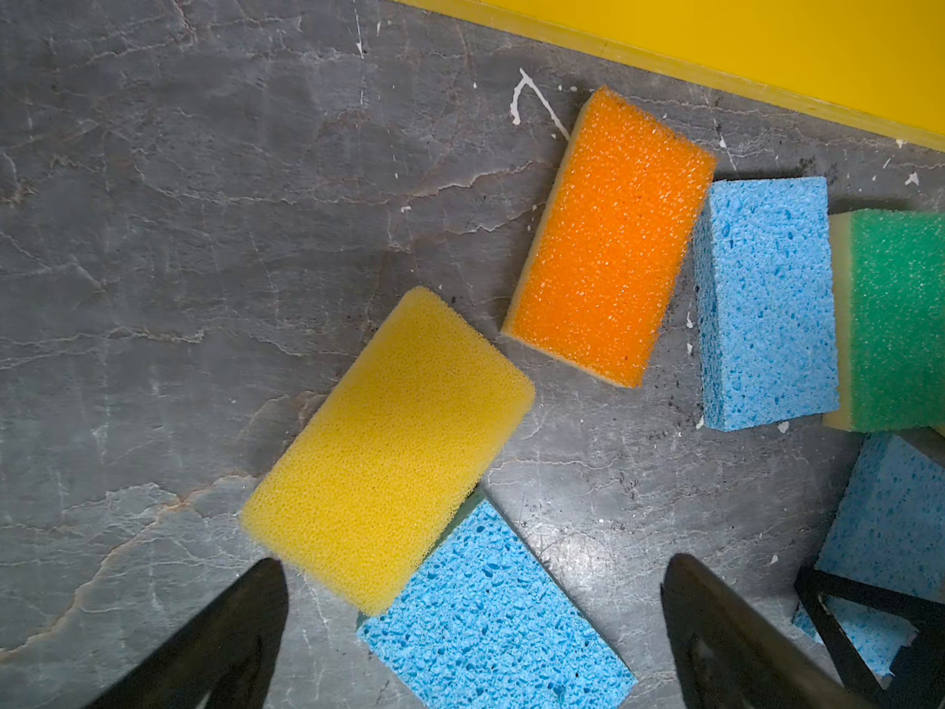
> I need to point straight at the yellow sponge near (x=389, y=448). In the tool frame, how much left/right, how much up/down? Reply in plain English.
Move the gripper 3.4 centimetres to the left and 2.0 centimetres down.
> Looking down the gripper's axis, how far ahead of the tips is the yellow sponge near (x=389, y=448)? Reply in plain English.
About 7.2 centimetres, forward only.
